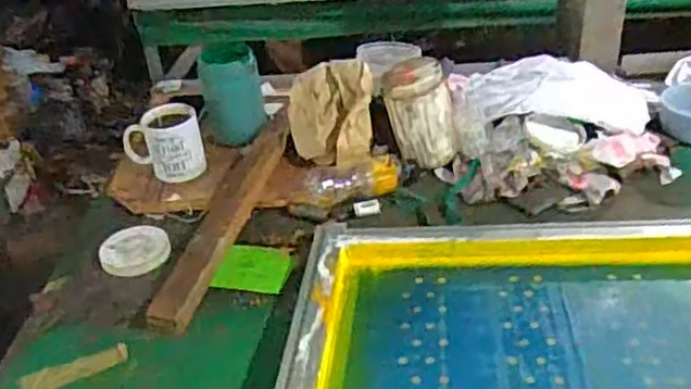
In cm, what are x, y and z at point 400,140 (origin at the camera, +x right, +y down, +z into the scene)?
(8.5, -8.3, 112.4)

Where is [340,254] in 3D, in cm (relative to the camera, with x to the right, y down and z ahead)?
(-0.6, 7.7, 92.9)

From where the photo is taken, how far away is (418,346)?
0.788 metres

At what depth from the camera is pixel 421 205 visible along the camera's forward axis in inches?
41.62

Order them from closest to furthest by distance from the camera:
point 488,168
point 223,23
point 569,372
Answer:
point 569,372, point 488,168, point 223,23

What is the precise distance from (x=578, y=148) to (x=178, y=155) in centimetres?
61.8

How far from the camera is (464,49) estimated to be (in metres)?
1.942

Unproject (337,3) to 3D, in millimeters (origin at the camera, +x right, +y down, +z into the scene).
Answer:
(-21, -502, 1917)

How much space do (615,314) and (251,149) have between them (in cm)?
59.0

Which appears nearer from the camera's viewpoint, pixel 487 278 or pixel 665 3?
pixel 487 278

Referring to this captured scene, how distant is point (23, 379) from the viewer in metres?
0.819

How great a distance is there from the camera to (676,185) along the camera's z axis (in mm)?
1064

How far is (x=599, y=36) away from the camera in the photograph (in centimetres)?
134.5

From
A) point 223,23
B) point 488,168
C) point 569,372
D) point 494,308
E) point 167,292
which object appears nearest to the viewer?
point 569,372

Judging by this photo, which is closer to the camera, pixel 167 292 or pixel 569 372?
pixel 569 372

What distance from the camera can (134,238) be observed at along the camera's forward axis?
1.012 m

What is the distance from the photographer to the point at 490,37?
1.941 m

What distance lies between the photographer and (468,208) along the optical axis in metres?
1.065

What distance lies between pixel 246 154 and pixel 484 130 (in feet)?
1.212

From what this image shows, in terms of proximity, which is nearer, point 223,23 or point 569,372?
point 569,372

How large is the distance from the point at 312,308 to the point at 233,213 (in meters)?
0.258

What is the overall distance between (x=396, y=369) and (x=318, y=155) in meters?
0.455

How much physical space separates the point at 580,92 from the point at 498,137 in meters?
0.166
